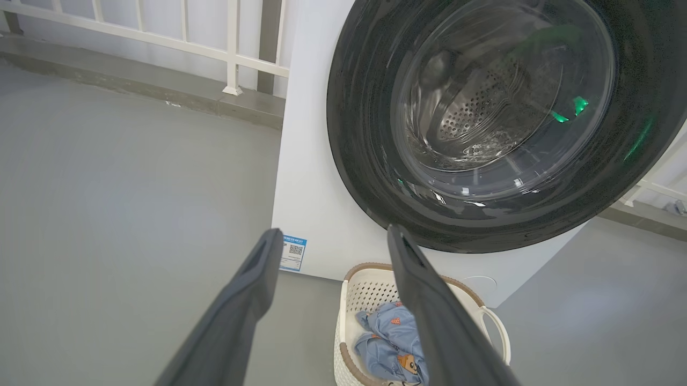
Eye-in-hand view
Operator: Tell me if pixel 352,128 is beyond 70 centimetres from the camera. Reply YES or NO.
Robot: NO
